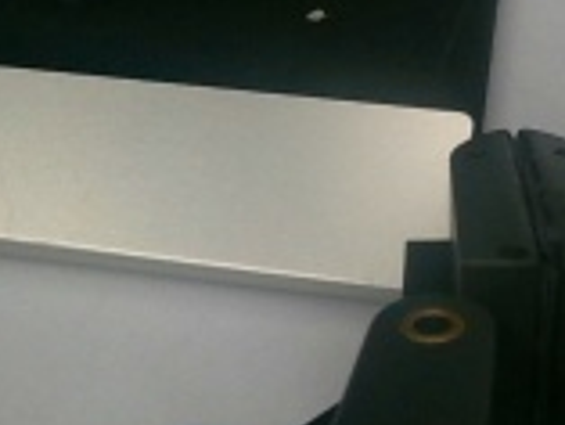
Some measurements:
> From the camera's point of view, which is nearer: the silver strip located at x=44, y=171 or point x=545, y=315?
The nearer one is point x=545, y=315.
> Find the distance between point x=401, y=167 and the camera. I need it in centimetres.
The depth is 9.8 centimetres.
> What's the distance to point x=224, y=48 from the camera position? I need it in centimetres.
11.8 centimetres.
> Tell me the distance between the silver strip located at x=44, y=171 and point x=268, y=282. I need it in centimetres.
I get 3.3 centimetres.
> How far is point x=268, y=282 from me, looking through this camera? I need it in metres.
It's 0.115 metres away.
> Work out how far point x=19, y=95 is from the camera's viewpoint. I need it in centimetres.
I'd say 12.0 centimetres.
